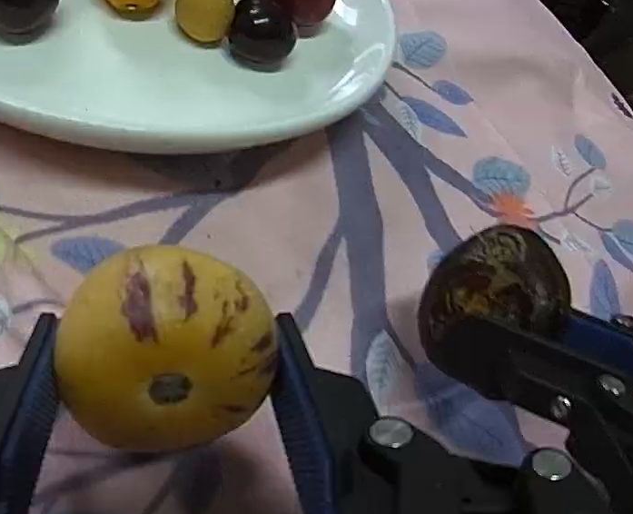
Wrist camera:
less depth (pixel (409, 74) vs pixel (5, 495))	pixel (5, 495)
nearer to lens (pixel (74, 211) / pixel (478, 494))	pixel (478, 494)
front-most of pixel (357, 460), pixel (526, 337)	pixel (357, 460)
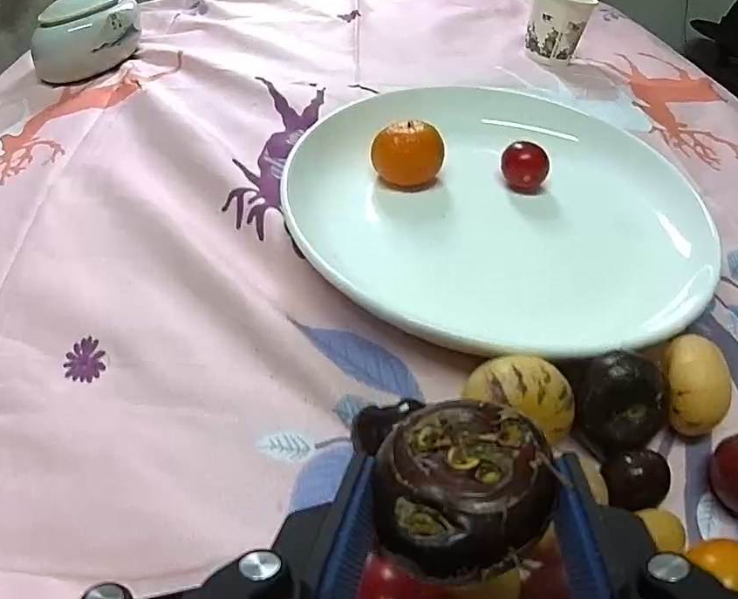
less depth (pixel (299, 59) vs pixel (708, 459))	pixel (708, 459)
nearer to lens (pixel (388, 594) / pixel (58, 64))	pixel (388, 594)
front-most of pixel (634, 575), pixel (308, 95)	pixel (634, 575)
